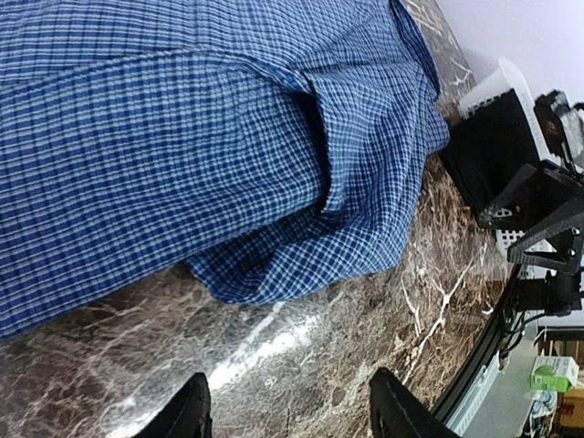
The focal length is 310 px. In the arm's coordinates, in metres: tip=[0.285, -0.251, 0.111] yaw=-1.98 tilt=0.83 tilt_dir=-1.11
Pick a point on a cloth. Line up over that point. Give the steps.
Cloth: pixel (246, 140)
Spot straight below the gripper: (195, 338)
Offset right in the image ≈ 0.022 m
Offset up in the image ≈ 0.118 m
Image right, in the arm's axes = (cos(yaw), sin(yaw)) = (cos(-1.98), sin(-1.98)) = (-0.398, -0.917)
Image up, in the arm's axes = (-sin(yaw), cos(yaw)) = (0.917, -0.398)
Move = offset right × image right + offset up × image up = 0.022 × (-0.398, -0.917) + 0.118 × (0.917, -0.398) = (0.099, -0.067) m
Goal = tip + move = (0.285, -0.251) + (0.099, -0.067) = (0.384, -0.318) m
Length of the move = √(0.099² + (-0.067)²) = 0.120 m
Lined up before moving (within 0.02 m)? 0.120 ≥ 0.02, so no
